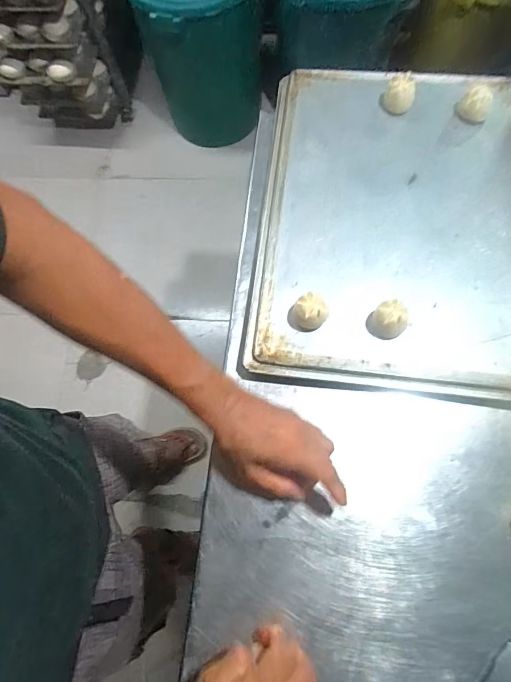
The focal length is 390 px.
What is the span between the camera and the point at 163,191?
1.536 metres

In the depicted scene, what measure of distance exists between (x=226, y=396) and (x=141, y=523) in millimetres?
928

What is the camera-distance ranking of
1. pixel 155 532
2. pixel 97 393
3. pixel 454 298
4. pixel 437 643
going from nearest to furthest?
pixel 437 643, pixel 454 298, pixel 155 532, pixel 97 393

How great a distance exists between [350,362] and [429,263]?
15.9 cm

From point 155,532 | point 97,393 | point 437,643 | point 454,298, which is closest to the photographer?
point 437,643

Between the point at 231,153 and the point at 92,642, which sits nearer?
the point at 92,642

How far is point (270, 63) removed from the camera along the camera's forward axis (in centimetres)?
128.5

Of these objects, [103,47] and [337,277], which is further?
[103,47]

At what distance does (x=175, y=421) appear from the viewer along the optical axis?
1.431 meters

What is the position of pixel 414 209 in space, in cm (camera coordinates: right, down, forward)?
(20.1, -16.5, 49.6)

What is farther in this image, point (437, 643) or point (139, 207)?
point (139, 207)

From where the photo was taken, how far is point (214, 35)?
3.869 feet

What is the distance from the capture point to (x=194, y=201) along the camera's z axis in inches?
59.90

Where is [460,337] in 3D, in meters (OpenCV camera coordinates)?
(0.229, -0.004, 0.437)

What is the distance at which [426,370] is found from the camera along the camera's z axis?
1.392 feet

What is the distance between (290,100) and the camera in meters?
0.554

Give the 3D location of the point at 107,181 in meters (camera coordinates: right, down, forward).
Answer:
(-0.575, -0.619, 1.524)

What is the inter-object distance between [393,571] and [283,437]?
17.4cm

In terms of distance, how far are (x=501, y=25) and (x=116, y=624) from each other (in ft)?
5.414

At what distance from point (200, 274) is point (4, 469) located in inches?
48.31

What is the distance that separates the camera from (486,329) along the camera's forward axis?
1.434 ft

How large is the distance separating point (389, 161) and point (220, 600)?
1.823 feet

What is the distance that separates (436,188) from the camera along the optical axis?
0.504 m
